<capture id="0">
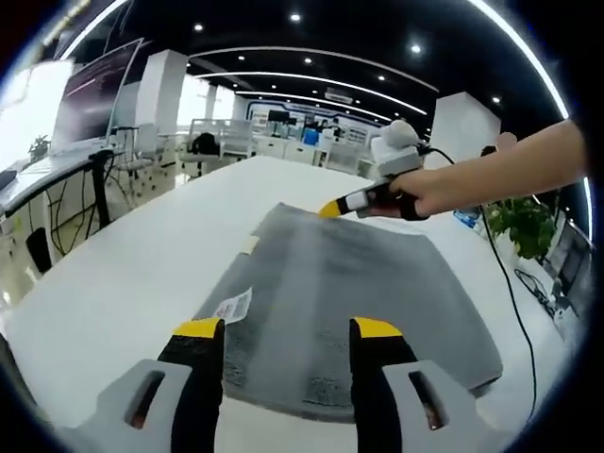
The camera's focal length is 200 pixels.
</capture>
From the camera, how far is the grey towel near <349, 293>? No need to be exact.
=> Approx. 22 centimeters
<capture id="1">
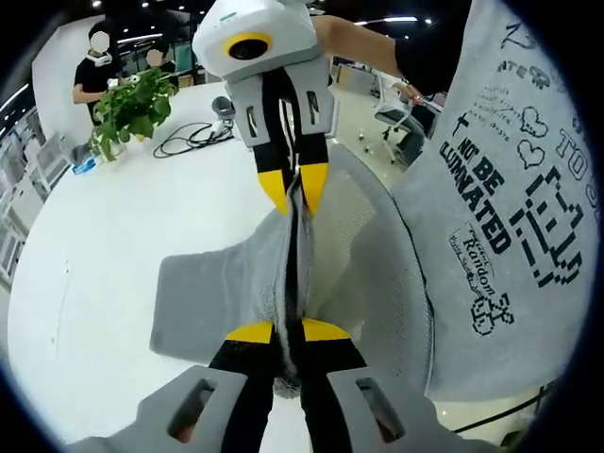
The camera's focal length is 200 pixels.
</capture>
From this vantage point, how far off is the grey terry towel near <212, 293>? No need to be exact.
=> Approx. 30 centimeters
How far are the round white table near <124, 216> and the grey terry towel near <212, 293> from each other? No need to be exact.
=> Approx. 34 centimeters
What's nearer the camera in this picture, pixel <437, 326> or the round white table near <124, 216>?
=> Pixel <437, 326>
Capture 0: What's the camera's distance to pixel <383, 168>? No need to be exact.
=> Approx. 25 centimeters
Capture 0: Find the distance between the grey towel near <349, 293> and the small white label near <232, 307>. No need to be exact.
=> Approx. 13 centimeters
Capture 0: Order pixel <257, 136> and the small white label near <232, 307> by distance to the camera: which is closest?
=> The small white label near <232, 307>
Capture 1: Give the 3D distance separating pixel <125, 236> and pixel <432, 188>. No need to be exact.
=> Approx. 57 centimeters
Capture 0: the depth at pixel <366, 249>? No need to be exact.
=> Approx. 32 centimeters
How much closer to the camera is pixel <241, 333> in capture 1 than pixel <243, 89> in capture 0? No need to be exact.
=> 511 centimeters
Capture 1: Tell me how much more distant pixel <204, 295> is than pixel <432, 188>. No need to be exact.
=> Approx. 12 centimeters
